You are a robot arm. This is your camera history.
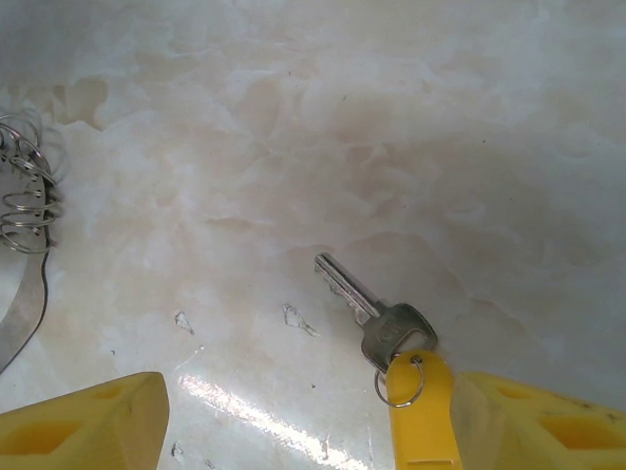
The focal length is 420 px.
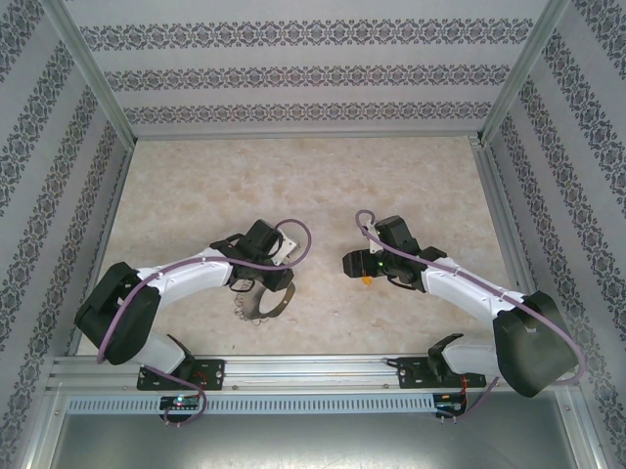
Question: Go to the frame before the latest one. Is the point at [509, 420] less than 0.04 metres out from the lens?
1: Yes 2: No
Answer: 2

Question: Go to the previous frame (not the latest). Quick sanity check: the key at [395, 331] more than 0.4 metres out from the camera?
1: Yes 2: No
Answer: 2

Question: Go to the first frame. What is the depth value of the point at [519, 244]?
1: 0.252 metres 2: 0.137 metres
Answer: 2

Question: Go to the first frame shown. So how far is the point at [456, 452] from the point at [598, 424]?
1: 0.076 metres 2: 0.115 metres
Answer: 1

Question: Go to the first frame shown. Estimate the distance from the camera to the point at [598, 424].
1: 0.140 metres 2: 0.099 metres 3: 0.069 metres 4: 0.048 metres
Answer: 3

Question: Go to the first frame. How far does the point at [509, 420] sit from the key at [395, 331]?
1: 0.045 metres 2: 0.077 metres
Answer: 2

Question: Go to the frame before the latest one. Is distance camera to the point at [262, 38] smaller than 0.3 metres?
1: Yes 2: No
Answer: 1

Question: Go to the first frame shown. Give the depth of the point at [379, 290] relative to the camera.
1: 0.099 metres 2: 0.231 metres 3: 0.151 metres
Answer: 3

